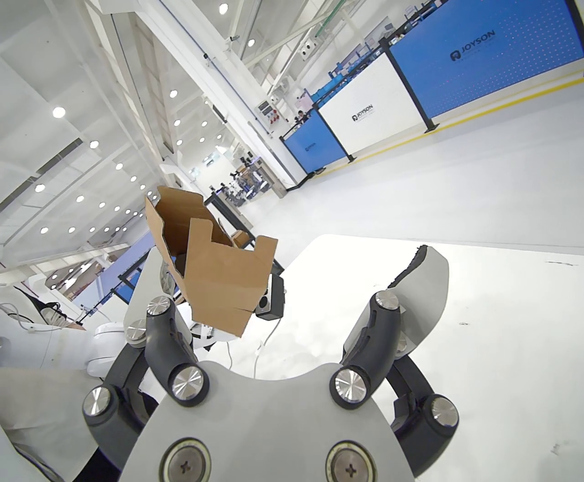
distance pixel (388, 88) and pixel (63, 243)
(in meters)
Around 6.707 meters, point to point.
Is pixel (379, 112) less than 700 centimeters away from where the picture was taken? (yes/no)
yes
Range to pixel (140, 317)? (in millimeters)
Pixel (140, 317) sits about 85 millimeters away.
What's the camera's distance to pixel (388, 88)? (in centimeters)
Maybe 236.5 centimeters.
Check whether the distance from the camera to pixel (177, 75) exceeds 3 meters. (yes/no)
yes
